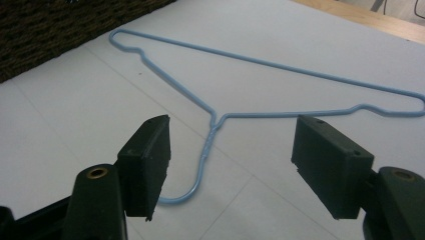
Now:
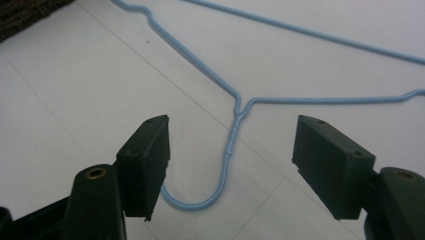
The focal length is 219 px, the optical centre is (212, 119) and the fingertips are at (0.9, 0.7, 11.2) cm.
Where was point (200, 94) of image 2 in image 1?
[182, 112]
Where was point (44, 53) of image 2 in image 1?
[51, 83]
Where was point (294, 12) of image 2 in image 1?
[260, 50]
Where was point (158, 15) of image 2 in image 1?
[150, 53]
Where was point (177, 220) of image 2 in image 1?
[158, 214]
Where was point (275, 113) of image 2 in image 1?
[244, 125]
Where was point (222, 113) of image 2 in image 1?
[199, 126]
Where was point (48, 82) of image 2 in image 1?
[52, 105]
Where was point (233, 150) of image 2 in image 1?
[208, 154]
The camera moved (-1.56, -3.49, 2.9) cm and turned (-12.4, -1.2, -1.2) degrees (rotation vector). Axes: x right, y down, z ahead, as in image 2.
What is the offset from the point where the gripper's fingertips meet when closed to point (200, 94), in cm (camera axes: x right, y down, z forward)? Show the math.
Same point in image 1: (182, 112)
Lens distortion: small
Corrected for the turn = (182, 112) rotated by (12.4, 1.2, 1.2) degrees = (186, 63)
Parallax in y = 63 - 94 = -31 px
Pixels from centre = 63 - 119 = -56 px
Depth = (focal length · move down - pixels from centre · move ahead) / parallax = (219 · (-3.49) - (-56) · 2.9) / (-31) = (-764.31 - (-162.4)) / (-31) = -601.91 / (-31) = 19.4 cm
Right of the camera = (x - centre x) · depth / focal length = (200 - 212) · 19.4 / 219 = -1.1 cm
Down from the camera = (y - centre y) · depth / focal length = (94 - 119) · 19.4 / 219 = -2.2 cm
Offset = (right, down, depth) - fingertips = (-1.1, -2.2, 19.4) - (0.9, 0.7, 11.2) = (-2.0, -2.9, 8.2) cm
Between the fingers? no
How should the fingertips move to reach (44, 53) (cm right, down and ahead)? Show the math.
Same point in image 1: (51, 83)
Lens distortion: small
Corrected for the turn = (51, 83) rotated by (12.4, 1.2, 1.2) degrees = (49, 29)
Parallax in y = 29 - 53 = -24 px
Pixels from centre = 29 - 119 = -90 px
Depth = (focal length · move down - pixels from centre · move ahead) / parallax = (219 · (-3.49) - (-90) · 2.9) / (-24) = (-764.31 - (-261)) / (-24) = -503.31 / (-24) = 21.0 cm
Right of the camera ≈ -16.3 cm
Down from the camera ≈ -6.4 cm
Offset = (right, down, depth) - fingertips = (-16.3, -6.4, 21.0) - (0.9, 0.7, 11.2) = (-17.2, -7.1, 9.8) cm
Between the fingers? no
